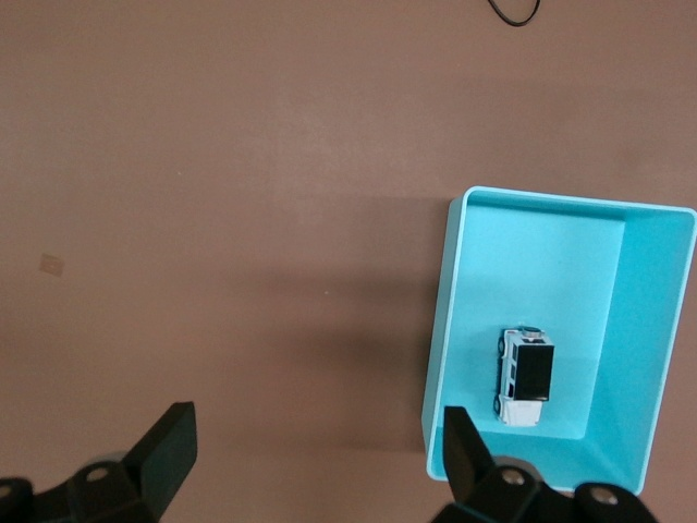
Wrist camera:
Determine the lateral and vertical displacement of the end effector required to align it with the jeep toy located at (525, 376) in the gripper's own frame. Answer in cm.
right: 22.1 cm; down: 11.3 cm
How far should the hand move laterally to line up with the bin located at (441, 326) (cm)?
right: 11.5 cm
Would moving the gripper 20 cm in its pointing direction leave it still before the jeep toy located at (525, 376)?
yes
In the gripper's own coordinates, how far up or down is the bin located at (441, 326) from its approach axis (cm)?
down: 4.7 cm
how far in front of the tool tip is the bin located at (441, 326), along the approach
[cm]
approx. 30.5 cm
